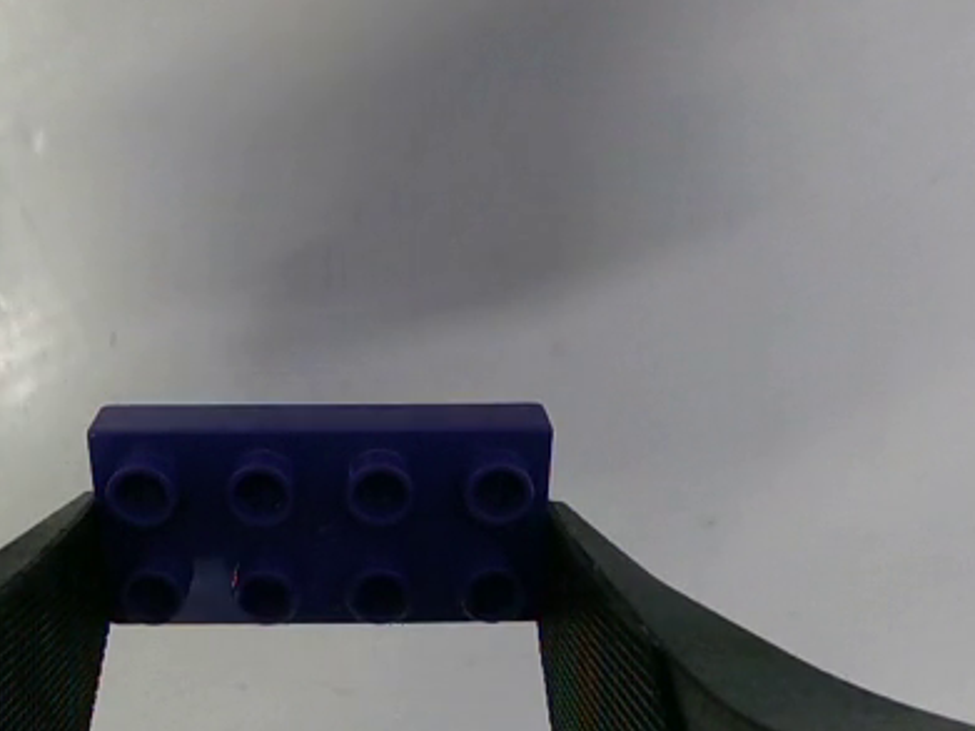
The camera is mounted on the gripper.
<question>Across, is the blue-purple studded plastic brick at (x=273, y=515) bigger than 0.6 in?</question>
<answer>Yes</answer>
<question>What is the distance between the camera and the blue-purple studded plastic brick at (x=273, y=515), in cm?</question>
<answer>12.7 cm</answer>
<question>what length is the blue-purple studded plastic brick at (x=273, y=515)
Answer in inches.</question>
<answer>2.3 in</answer>
